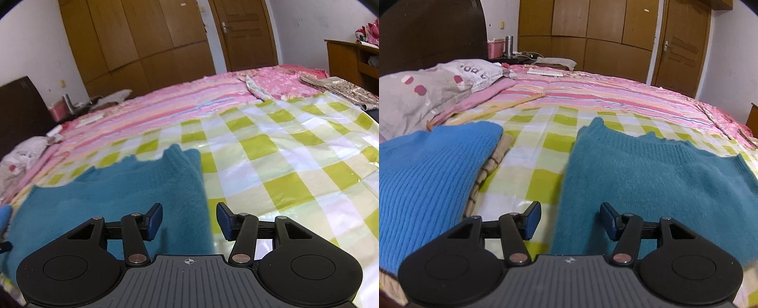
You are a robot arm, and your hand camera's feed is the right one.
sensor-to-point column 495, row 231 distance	9.1 cm
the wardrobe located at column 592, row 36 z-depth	166.4 cm
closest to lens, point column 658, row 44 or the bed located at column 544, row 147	The bed located at column 544, row 147
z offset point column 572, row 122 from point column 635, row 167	18.7 cm
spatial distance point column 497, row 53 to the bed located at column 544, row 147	130.7 cm
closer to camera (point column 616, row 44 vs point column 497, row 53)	Point column 497, row 53
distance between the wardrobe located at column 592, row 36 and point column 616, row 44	30.8 cm
